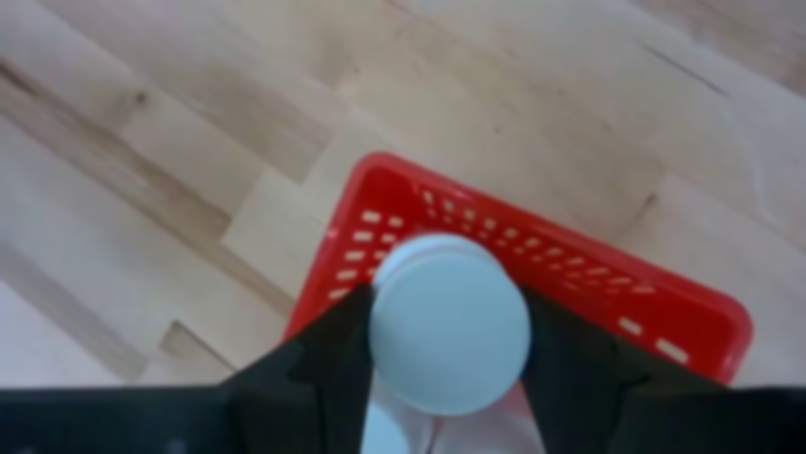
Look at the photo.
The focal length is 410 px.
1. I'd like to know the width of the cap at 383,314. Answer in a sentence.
I'd estimate 1.4 inches.
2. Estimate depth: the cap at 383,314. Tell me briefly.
About 3.4 inches.
